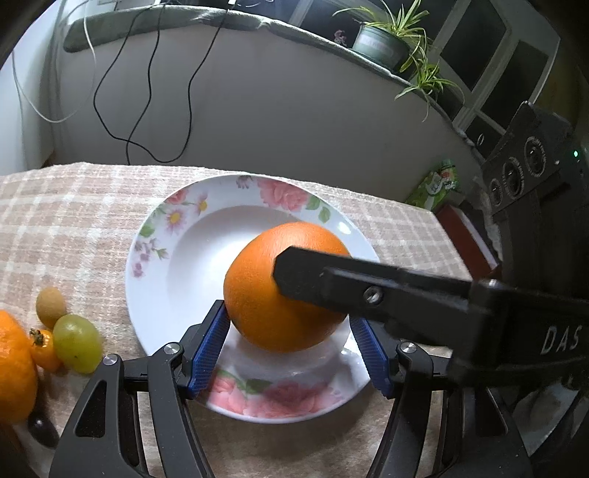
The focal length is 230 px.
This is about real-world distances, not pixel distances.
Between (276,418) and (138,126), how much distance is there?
20.72 inches

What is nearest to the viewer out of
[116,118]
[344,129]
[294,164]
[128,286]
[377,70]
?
[128,286]

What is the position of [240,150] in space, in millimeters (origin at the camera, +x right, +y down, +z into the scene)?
(-120, -228, 506)

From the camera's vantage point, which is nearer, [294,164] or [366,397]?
[366,397]

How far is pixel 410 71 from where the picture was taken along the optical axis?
0.366 meters

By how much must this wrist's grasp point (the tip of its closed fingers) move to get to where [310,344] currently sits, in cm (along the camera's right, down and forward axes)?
(1.0, 1.1, -3.4)

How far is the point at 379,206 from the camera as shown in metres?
0.309

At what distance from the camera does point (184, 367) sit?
67 mm

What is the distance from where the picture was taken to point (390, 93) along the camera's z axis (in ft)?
1.463

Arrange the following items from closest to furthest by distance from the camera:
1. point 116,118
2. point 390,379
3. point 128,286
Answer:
point 390,379
point 128,286
point 116,118

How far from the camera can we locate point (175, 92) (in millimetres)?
329

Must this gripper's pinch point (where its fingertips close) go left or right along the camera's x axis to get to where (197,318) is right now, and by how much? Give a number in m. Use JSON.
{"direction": "left", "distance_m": 0.055}

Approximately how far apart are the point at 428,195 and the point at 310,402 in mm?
868

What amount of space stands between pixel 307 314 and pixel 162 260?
0.094 meters

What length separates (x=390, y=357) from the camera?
70 millimetres

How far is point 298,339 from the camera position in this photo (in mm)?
91

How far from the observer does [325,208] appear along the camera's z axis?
199 mm

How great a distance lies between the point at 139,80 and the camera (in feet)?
0.885

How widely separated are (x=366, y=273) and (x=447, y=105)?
204.3 cm

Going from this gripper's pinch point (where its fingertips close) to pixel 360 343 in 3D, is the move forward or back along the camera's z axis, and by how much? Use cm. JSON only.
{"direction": "back", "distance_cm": 3.5}

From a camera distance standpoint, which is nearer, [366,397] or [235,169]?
[366,397]

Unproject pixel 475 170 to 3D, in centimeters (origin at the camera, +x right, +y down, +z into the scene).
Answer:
(88.9, -35.7, 77.8)

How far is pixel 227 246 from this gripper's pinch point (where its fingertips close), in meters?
0.068

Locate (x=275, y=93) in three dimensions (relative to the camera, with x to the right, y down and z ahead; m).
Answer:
(-0.031, -0.322, 0.406)

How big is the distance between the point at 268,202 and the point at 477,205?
1200mm

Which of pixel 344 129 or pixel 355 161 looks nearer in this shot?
pixel 344 129

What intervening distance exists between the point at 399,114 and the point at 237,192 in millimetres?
573
